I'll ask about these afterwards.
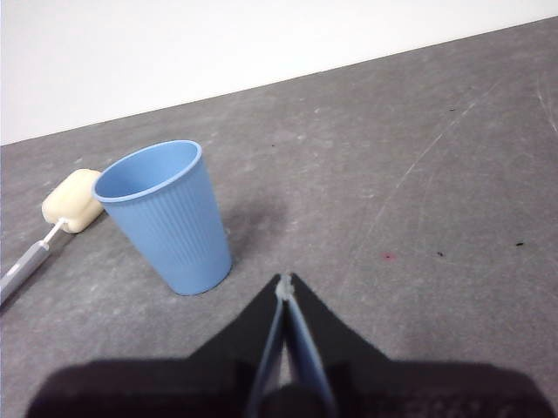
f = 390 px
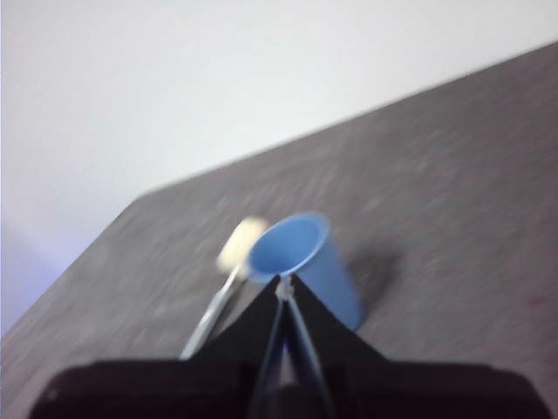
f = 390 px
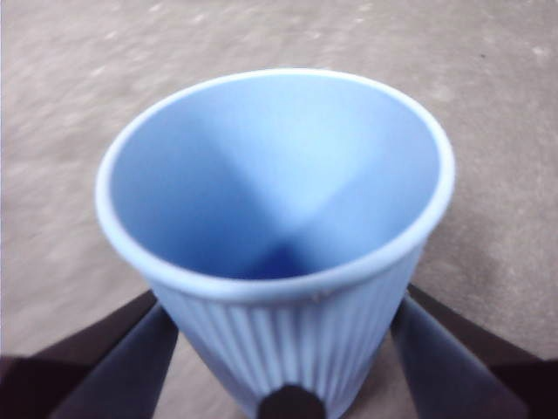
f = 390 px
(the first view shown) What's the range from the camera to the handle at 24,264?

Approximately 390 mm.

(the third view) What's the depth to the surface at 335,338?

Around 75 mm.

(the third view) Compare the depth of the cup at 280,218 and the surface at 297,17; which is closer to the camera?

Looks like the cup at 280,218.

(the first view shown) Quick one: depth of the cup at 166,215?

Depth: 267 mm.

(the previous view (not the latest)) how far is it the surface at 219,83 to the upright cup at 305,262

They're about 620 mm apart.

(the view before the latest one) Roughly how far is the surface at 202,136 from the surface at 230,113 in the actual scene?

Around 103 mm.

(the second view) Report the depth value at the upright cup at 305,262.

Roughly 308 mm.

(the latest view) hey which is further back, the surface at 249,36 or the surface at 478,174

The surface at 249,36.

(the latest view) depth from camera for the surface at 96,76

Maybe 376 mm.

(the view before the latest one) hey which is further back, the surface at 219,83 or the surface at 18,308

The surface at 18,308 is further away.

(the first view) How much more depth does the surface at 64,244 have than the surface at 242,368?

Depth difference is 380 mm.

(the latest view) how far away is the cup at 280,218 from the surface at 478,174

140 mm

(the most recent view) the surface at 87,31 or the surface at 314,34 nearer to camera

Closer: the surface at 314,34

